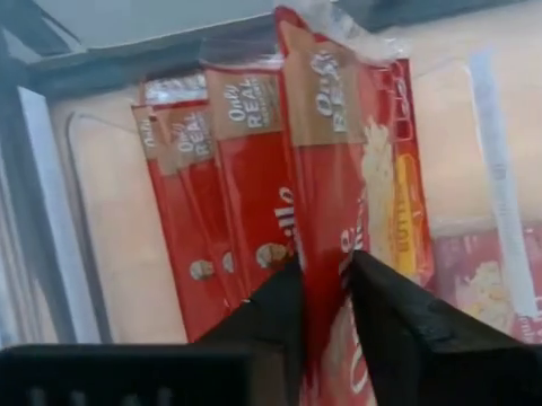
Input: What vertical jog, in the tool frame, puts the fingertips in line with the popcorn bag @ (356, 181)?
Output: Up by 1.1 inches
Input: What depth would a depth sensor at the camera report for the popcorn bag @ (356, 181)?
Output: Around 4.1 inches
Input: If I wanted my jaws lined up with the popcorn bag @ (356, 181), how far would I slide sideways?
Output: Right by 0.3 inches
